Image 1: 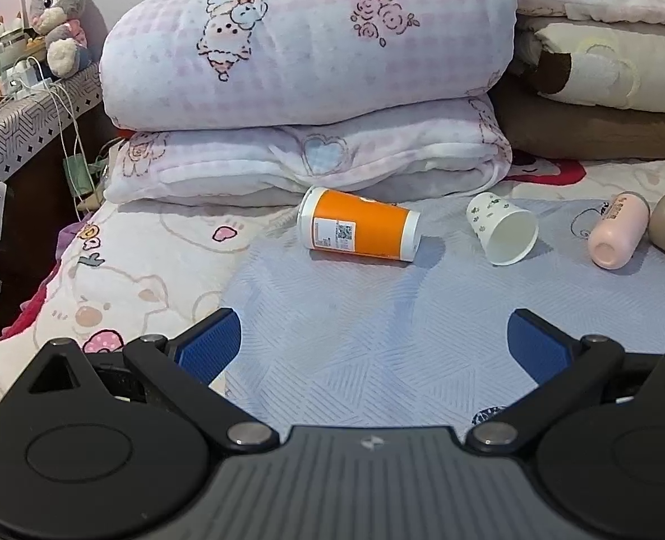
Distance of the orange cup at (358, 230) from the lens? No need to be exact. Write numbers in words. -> forty-eight centimetres
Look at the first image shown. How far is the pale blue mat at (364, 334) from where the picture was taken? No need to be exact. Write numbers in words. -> forty-two centimetres
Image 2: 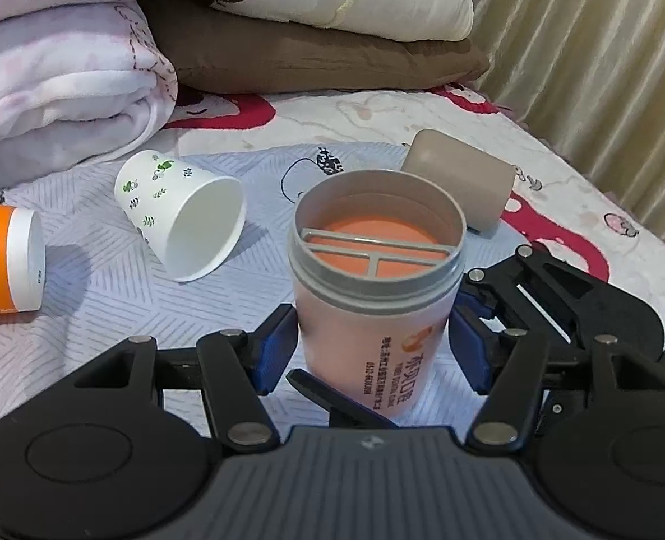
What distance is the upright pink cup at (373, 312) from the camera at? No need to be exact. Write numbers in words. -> twelve centimetres
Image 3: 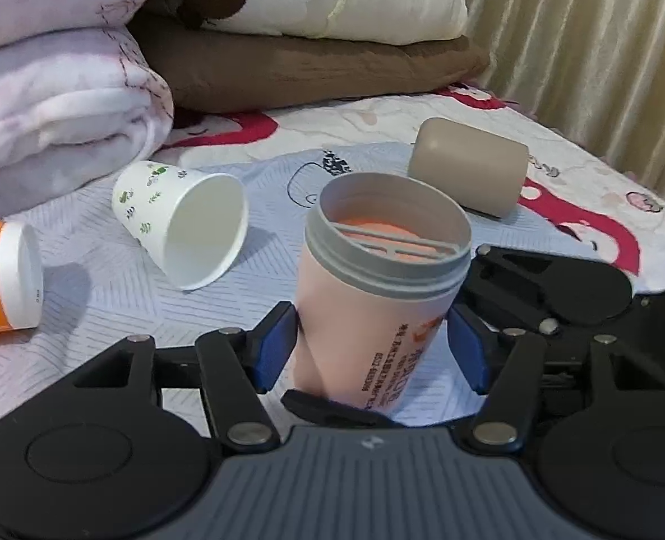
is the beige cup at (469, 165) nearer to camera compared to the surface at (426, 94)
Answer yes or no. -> yes
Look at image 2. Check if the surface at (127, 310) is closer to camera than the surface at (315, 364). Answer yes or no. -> no
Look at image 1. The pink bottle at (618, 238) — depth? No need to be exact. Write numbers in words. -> forty centimetres
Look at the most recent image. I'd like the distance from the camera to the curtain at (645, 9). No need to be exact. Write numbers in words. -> sixty-three centimetres
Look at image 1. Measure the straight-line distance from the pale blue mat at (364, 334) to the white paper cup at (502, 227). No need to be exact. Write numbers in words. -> twenty centimetres
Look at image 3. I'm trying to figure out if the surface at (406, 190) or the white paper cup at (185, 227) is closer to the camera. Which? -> the surface at (406, 190)
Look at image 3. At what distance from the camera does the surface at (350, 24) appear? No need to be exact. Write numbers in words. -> fifty-two centimetres
